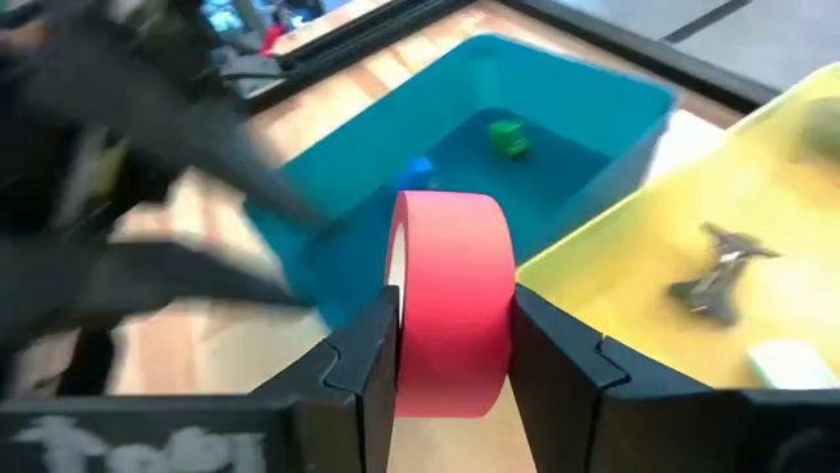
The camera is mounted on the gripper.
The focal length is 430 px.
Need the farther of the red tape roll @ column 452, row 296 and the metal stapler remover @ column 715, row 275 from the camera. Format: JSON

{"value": "metal stapler remover"}

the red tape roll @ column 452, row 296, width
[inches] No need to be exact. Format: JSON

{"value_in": 1}

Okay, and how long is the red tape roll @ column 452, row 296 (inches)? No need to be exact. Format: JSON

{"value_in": 2}

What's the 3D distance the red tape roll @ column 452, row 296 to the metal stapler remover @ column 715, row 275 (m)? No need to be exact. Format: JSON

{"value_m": 0.23}

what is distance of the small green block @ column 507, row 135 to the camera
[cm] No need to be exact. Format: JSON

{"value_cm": 36}

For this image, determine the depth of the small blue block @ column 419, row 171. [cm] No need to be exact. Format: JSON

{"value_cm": 34}

